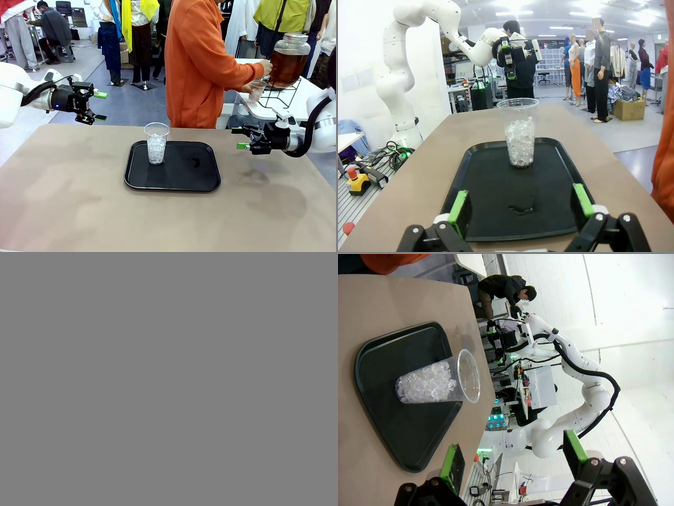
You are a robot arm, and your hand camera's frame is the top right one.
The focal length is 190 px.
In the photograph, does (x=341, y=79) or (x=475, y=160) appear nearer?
(x=475, y=160)

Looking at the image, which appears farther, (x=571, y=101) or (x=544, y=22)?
(x=544, y=22)

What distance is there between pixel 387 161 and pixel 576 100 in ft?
13.923

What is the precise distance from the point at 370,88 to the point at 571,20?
5312 millimetres

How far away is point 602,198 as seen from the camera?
0.283 metres

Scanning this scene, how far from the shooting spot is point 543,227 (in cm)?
25.2

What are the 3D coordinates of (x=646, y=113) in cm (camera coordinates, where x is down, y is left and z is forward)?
(-37.0, -288.2, 304.5)

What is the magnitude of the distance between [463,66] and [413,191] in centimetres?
345.9

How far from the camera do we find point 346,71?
1693 millimetres

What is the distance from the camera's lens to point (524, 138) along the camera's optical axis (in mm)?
406

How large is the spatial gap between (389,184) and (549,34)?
229.57 inches

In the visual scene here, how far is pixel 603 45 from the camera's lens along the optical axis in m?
2.433

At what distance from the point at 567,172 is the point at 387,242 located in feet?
1.197

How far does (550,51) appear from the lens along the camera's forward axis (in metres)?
5.280

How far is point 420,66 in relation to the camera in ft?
5.711

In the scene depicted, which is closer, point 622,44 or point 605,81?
point 605,81

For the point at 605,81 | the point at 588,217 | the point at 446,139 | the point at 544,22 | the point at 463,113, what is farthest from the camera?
the point at 544,22

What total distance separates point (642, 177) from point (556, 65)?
4.652 meters

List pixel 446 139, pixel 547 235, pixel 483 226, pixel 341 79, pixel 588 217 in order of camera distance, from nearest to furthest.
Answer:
1. pixel 588 217
2. pixel 547 235
3. pixel 483 226
4. pixel 446 139
5. pixel 341 79

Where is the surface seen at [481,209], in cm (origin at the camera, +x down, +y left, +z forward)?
(13.2, 3.7, 30.7)

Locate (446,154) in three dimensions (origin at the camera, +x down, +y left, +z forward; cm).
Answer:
(6.6, 16.4, 54.2)

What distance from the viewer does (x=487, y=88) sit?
10.663 feet

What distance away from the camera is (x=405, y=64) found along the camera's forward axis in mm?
747
